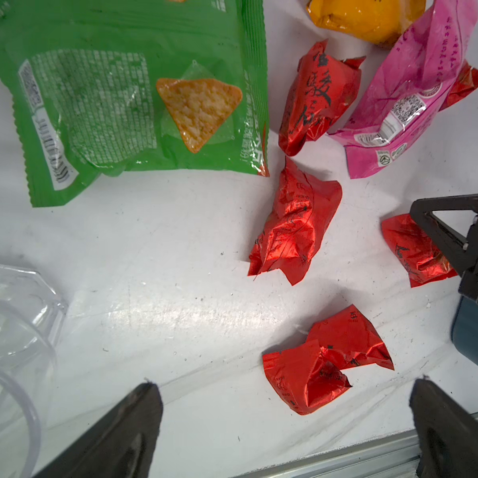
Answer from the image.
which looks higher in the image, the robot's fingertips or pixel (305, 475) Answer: The robot's fingertips
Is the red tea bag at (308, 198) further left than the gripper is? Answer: No
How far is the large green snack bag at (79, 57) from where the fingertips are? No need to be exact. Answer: 14 centimetres
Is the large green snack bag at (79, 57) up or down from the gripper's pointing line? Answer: Up
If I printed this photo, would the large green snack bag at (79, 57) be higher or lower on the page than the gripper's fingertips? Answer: Higher
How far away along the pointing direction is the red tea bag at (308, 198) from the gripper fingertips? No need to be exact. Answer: 12 centimetres
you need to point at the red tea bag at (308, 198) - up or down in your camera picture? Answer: Up
